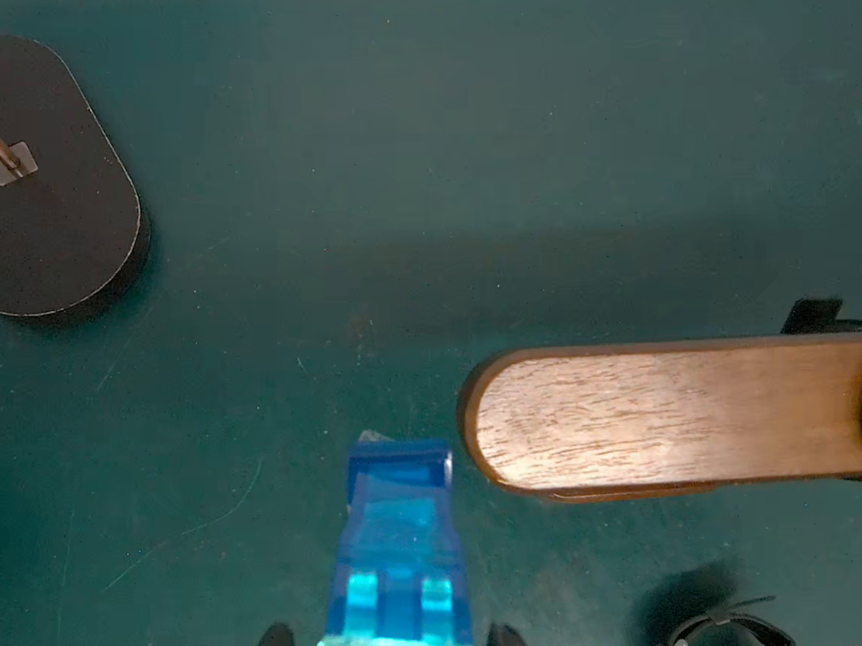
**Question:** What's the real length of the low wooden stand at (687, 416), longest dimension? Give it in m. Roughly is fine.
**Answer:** 0.13

